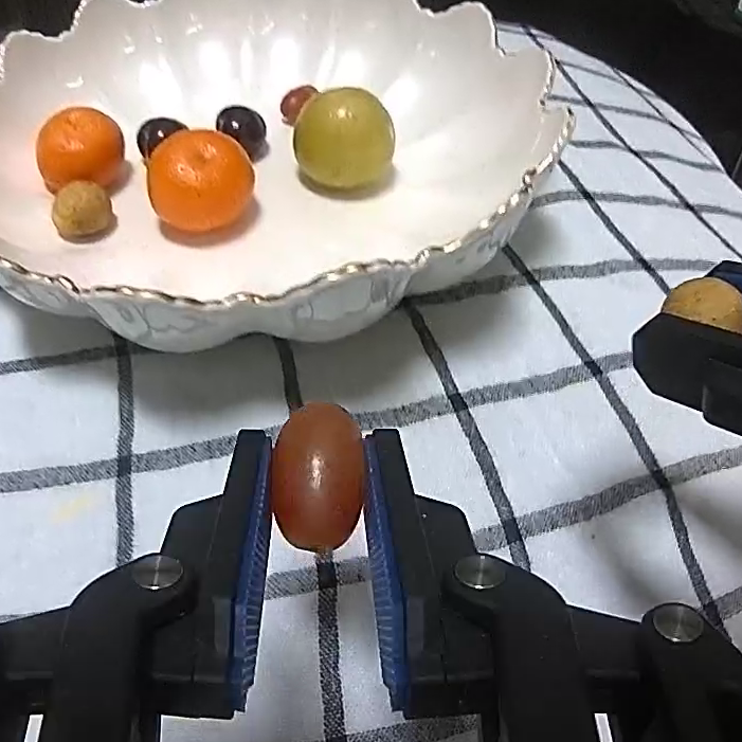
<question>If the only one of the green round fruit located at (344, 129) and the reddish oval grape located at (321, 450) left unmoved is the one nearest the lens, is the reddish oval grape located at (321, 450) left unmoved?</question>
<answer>Yes</answer>
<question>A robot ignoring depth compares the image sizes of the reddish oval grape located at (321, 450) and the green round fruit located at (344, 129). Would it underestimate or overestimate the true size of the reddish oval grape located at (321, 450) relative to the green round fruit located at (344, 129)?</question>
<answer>Overestimate</answer>
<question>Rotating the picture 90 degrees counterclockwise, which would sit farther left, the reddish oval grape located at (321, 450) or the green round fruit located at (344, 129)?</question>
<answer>The green round fruit</answer>
